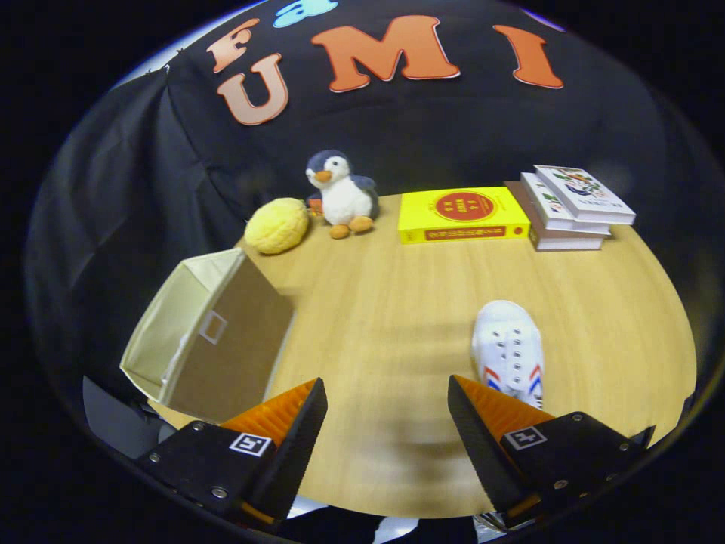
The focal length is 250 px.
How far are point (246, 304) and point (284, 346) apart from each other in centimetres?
10.7

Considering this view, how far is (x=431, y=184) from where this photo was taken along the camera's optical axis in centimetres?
70.0

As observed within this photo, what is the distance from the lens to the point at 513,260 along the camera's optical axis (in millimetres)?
372

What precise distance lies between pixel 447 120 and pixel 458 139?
70mm

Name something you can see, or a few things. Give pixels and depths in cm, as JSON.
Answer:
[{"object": "wooden bench", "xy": [390, 317], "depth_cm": 35.9}]

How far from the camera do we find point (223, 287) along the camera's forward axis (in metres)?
0.28

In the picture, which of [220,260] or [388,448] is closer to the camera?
[388,448]

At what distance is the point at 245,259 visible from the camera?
0.32 m

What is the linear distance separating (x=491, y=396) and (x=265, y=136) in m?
0.97

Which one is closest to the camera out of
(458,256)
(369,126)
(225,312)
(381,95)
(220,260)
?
(225,312)

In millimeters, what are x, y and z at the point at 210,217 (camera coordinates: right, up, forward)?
(-666, 278, 913)

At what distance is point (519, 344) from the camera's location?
214 mm

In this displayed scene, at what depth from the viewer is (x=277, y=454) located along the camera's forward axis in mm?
62

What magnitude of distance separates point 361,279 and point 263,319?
18.8cm

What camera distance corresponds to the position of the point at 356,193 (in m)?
0.52

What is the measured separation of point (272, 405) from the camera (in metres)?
0.10

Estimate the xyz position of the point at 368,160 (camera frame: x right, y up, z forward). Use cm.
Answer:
(1.4, 39.9, 70.3)

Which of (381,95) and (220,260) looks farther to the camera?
(381,95)
